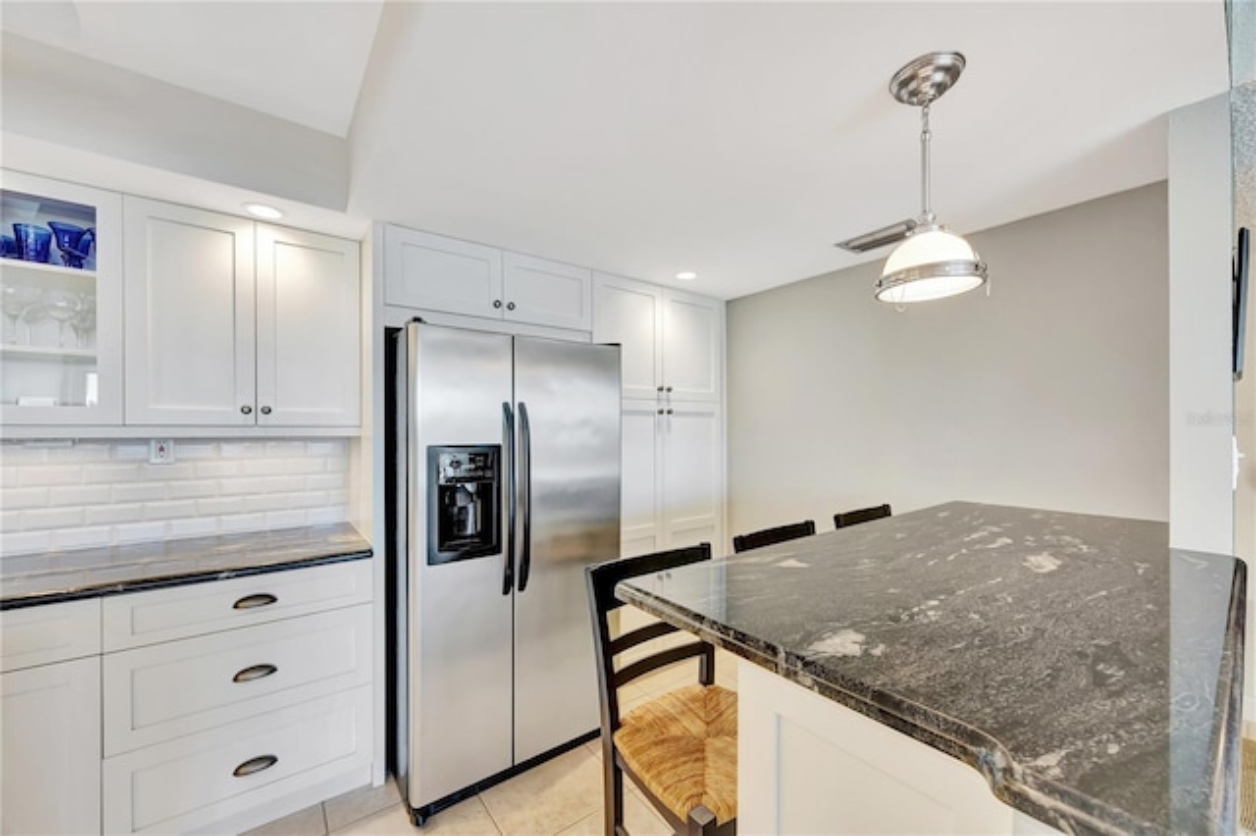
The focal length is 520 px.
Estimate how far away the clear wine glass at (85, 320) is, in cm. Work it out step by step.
Edge pixels: (84, 293), (83, 345)
Actual size ≈ 17.8 cm
Size in the image = √((84 - 83)² + (345 - 293)²) = 52 px
Depth = focal length × actual size / size in the image = 520 × 17.8 / 52 = 178.0 cm
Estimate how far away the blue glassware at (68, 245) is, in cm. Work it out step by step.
Edge pixels: (51, 234), (95, 234)
Actual size ≈ 15.0 cm
Size in the image = 95 - 51 = 44 px
Depth = focal length × actual size / size in the image = 520 × 15.0 / 44 = 177.3 cm
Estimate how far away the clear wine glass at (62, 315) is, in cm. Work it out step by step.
Edge pixels: (65, 290), (65, 347)
Actual size ≈ 19.5 cm
Size in the image = 347 - 290 = 57 px
Depth = focal length × actual size / size in the image = 520 × 19.5 / 57 = 177.9 cm
